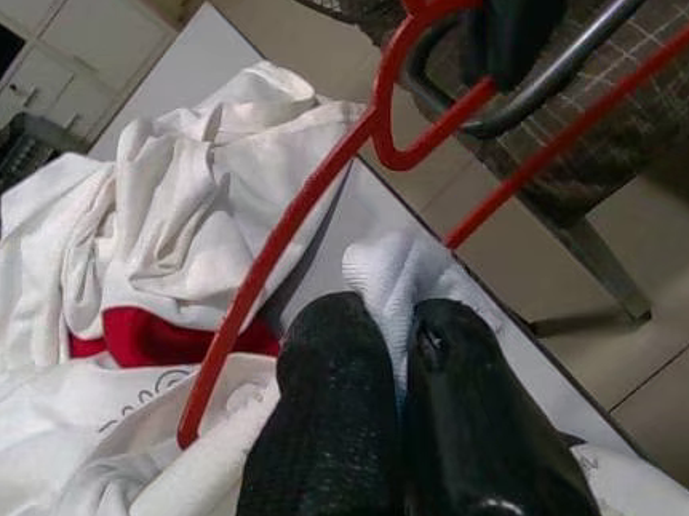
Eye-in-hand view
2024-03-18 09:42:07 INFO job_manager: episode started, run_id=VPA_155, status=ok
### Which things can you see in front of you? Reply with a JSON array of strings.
["red hanger", "white clothes", "red fabric", "white table", "chair", "cabinets", "tiled floor", "black gripper fingers"]

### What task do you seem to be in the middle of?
You seem to be sorting out white clothes and putting them on a hanger.

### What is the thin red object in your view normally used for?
Hanging up clothes

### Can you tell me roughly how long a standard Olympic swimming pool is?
A standard Olympic swimming pool is 50 metres long.

### Who's farther from the camera here, the spot at pixel (x=323, y=253) or the shirt @ (x=386, y=265)?
spot at pixel (x=323, y=253)

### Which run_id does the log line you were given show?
VPA_155

